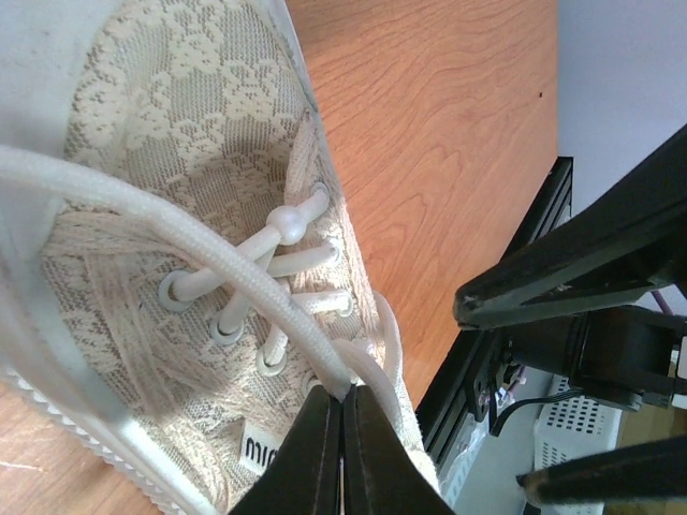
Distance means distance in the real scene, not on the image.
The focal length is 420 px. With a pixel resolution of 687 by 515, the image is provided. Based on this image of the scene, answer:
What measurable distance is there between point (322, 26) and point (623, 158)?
0.566 metres

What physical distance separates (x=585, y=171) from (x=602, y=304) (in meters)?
0.591

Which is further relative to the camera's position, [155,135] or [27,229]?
[155,135]

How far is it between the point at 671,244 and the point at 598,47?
536 millimetres

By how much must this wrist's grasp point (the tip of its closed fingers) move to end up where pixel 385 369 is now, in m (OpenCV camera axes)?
(0.013, -0.002, 0.029)

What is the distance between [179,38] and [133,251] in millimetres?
43

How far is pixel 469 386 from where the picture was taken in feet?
1.251

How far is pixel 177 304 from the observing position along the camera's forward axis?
0.090 meters

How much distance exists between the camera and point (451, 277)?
327 millimetres

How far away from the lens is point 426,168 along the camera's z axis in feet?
0.884

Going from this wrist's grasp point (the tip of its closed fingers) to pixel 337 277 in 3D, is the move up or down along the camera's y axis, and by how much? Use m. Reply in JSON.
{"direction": "up", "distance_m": 0.029}

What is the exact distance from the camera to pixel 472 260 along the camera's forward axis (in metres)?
0.358

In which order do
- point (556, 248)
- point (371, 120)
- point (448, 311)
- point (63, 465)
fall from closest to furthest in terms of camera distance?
point (556, 248) < point (63, 465) < point (371, 120) < point (448, 311)

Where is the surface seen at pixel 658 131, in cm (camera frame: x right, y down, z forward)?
(41.0, -16.5, 53.4)

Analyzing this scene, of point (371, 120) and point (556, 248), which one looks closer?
point (556, 248)

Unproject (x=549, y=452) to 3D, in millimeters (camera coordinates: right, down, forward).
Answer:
(335, 308, 665)

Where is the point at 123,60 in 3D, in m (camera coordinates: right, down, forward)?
(-0.038, -0.035, 0.073)

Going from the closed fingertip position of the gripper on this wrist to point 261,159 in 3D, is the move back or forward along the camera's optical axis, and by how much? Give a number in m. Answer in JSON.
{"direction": "forward", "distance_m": 0.022}

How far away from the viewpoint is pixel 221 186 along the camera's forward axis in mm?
112

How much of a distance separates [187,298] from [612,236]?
9.0 cm

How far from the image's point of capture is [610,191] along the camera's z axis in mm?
88

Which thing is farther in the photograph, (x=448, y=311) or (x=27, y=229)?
(x=448, y=311)

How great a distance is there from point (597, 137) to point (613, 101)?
0.052 meters

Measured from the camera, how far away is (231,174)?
0.114m

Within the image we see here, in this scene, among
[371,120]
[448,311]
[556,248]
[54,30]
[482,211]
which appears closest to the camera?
[54,30]

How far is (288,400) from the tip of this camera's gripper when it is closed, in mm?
19

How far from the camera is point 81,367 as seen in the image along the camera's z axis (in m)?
0.080
